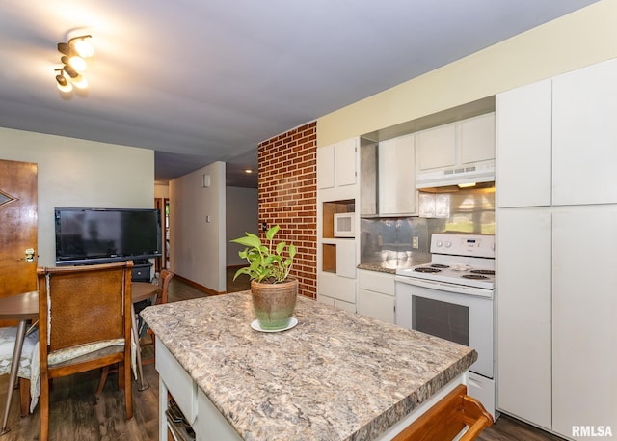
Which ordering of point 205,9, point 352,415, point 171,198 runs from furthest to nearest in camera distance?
point 171,198
point 205,9
point 352,415

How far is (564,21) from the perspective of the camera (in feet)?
5.33

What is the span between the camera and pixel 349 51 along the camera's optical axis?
6.39 ft

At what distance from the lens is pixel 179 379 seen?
3.30 ft

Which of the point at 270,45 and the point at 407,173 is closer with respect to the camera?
the point at 270,45

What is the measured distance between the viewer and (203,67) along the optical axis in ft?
6.92

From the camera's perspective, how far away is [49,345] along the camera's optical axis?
1721mm

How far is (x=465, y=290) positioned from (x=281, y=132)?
264 centimetres

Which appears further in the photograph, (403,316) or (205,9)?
(403,316)

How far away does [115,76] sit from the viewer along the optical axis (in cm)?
224

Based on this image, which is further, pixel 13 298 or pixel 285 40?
pixel 13 298

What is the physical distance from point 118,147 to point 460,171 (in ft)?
14.1

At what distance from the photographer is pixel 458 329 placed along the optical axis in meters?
2.05

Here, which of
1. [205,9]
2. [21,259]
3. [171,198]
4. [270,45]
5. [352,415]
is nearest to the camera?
[352,415]

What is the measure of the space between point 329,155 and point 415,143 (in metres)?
0.83

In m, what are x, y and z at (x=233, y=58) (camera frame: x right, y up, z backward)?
(-0.50, 1.08, -2.01)

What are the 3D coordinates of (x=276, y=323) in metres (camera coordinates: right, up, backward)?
(-0.12, -0.37, -1.08)

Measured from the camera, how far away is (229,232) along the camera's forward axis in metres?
8.50

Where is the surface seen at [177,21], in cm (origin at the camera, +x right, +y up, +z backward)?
(-71, 107, -163)

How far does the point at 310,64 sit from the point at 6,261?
3.75 meters

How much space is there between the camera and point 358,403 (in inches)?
25.8

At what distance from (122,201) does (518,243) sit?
15.0 ft

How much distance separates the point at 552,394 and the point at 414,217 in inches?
64.2
